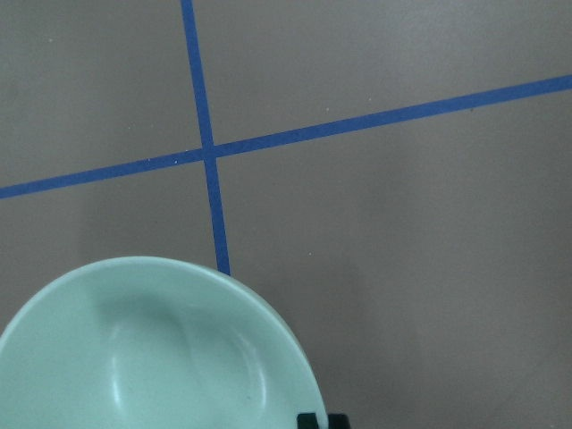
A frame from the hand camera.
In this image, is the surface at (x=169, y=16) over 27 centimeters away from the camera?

yes

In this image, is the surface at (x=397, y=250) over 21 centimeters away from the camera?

yes

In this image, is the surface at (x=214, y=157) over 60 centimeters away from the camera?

no

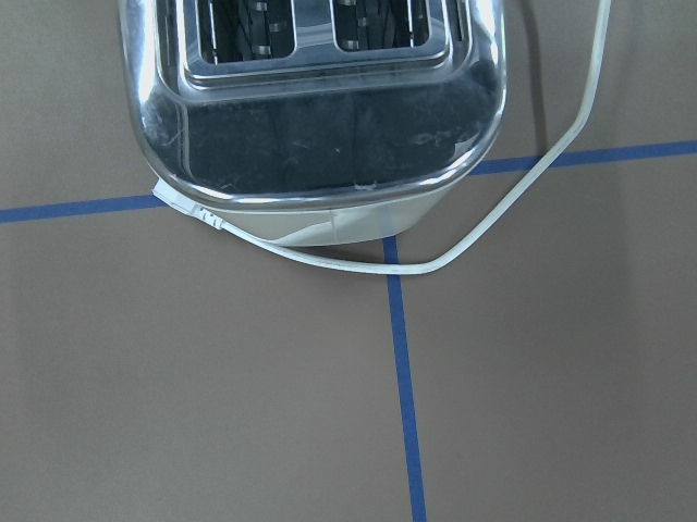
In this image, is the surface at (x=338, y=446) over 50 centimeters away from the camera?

no

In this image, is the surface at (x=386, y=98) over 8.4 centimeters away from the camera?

yes

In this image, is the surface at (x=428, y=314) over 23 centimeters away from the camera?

yes

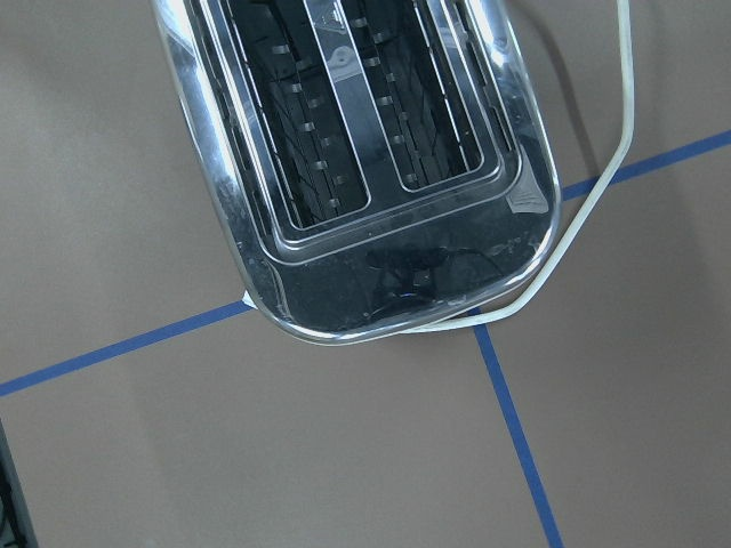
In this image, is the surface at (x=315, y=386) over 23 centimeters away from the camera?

yes

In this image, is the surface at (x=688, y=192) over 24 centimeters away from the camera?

yes

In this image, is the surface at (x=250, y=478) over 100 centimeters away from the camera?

no

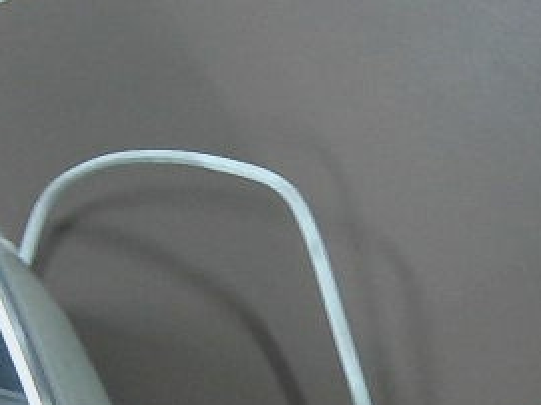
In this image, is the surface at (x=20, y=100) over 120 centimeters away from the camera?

no

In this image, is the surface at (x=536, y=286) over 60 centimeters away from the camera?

no

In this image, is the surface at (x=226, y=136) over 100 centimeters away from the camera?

no

